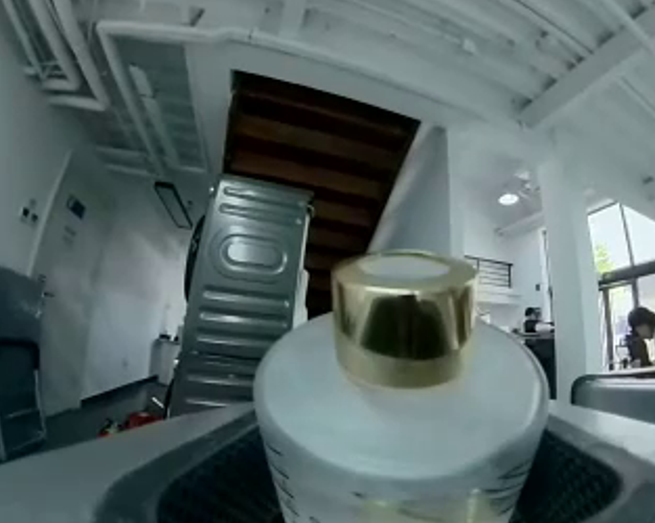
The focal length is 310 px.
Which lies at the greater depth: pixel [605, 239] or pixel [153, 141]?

pixel [605, 239]

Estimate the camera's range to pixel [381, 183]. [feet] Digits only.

7.8

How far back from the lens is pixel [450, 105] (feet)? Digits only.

5.4

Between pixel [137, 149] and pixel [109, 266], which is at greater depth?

pixel [109, 266]

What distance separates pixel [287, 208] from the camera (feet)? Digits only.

5.0

